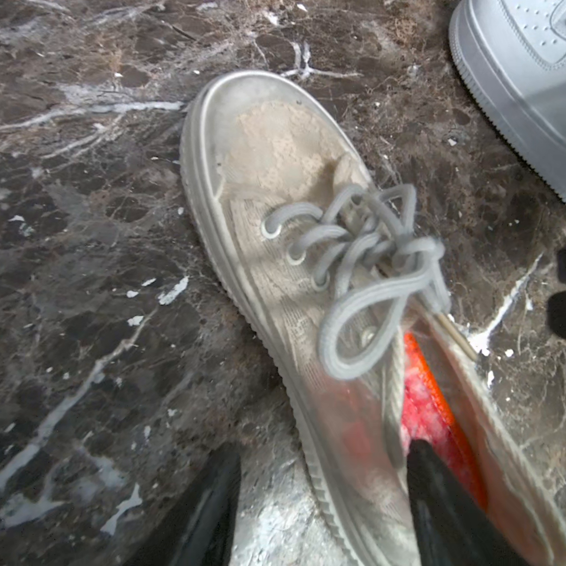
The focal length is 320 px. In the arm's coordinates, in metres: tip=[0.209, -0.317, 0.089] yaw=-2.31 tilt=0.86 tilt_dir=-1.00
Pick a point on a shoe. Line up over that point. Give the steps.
Shoe: at (300, 227)
Going straight down, the gripper lands at: (276, 431)
Offset right in the image ≈ -0.003 m
Offset up in the image ≈ 0.079 m
Image right, in the arm's axes = (cos(yaw), sin(yaw)) = (cos(-2.31), sin(-2.31)) = (-0.674, -0.739)
Image up, in the arm's axes = (-sin(yaw), cos(yaw)) = (0.739, -0.674)
Move = offset right · image right + offset up · image up = -0.003 · (-0.674, -0.739) + 0.079 · (0.739, -0.674) = (0.060, -0.051) m
Goal = tip + move = (0.209, -0.317) + (0.060, -0.051) = (0.269, -0.368) m
Distance to move = √(0.060² + (-0.051)²) = 0.079 m
Lined up before the move (within 0.02 m)? 0.079 ≥ 0.02, so no
